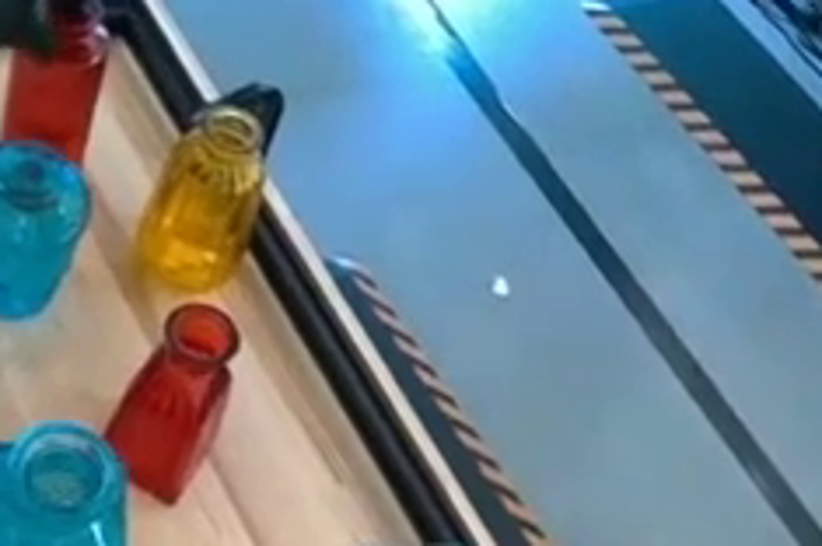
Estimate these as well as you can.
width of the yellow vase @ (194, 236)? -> 0.06 m
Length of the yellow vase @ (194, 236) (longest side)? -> 0.11 m
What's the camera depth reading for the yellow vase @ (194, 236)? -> 0.67 m
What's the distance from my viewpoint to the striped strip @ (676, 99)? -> 2.64 m
